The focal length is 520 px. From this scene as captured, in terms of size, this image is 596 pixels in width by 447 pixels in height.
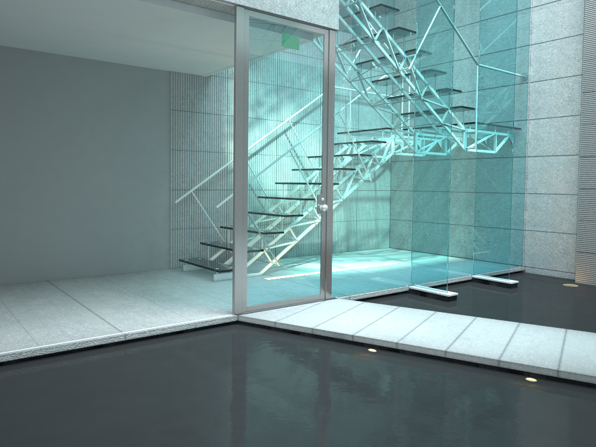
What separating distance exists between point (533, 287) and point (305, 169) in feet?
8.53

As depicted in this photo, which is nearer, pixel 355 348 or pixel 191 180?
pixel 355 348

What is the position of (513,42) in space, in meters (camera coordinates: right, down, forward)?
(1.99, -1.50, 4.77)

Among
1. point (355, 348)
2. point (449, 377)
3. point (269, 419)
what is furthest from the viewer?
point (355, 348)

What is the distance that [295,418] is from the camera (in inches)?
81.6

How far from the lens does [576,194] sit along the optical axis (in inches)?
207

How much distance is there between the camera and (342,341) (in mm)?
3080

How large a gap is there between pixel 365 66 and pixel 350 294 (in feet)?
5.98

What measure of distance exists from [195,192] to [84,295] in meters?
1.74

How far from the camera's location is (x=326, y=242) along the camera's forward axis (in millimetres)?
3929

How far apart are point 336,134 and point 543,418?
7.99 feet

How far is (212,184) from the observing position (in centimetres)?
553

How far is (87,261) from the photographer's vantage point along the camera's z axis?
4.78 m

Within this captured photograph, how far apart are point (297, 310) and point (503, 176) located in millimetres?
2526

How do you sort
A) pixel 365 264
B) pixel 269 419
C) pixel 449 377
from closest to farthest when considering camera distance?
pixel 269 419 < pixel 449 377 < pixel 365 264

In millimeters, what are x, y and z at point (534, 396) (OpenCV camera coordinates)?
(1068, 859, 2328)

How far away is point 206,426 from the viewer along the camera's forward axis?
199 cm

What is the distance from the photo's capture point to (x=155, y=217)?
5.16 meters

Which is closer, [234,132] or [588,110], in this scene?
[234,132]

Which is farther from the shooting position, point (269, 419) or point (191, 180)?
point (191, 180)

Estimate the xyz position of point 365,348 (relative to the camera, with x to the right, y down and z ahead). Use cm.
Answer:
(39, 82, 297)

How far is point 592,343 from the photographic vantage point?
2.93 metres

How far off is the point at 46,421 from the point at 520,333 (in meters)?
2.56
